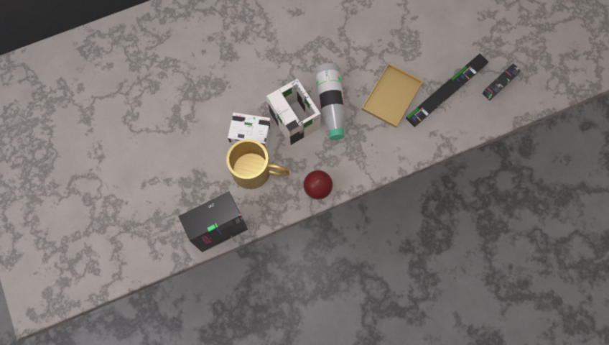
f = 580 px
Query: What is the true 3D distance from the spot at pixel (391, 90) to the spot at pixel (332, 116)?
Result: 152 millimeters.
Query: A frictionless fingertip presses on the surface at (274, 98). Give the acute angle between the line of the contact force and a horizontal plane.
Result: 89°.
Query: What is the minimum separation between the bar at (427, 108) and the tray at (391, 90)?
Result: 7 millimeters.
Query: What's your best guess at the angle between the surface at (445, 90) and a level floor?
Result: 0°.
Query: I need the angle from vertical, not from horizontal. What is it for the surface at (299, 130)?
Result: 1°.
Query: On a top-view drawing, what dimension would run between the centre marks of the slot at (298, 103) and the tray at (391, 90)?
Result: 197 millimeters.
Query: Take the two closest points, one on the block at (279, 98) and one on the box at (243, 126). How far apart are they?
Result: 11 millimeters.
